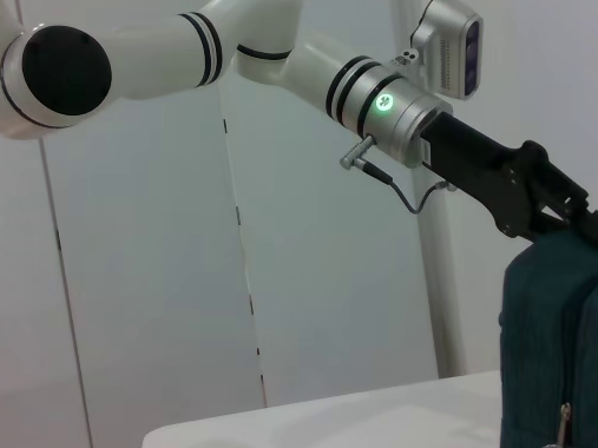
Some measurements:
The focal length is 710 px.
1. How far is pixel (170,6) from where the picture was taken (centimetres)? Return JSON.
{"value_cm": 160}
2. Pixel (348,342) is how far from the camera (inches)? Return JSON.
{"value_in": 65}
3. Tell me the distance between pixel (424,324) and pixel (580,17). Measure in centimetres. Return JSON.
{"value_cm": 88}
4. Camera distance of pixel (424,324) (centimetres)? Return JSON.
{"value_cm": 162}
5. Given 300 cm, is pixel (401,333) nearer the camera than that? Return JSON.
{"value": true}
